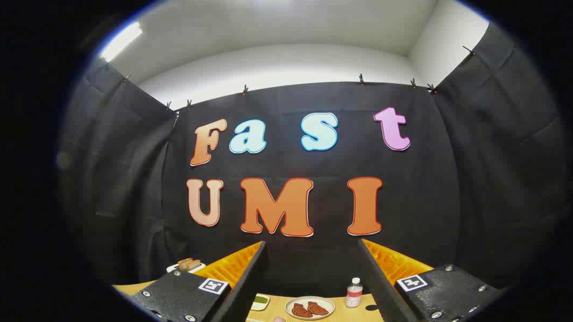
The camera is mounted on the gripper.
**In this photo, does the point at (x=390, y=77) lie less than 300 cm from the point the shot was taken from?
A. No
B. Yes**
B. Yes

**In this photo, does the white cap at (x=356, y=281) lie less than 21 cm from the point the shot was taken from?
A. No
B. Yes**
A. No

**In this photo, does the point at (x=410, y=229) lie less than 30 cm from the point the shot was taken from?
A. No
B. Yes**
A. No

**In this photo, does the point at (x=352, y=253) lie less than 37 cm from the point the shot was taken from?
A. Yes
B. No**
B. No

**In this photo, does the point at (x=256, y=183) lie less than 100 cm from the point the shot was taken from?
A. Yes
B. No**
A. Yes

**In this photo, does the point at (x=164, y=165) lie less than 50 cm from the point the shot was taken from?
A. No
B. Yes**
A. No

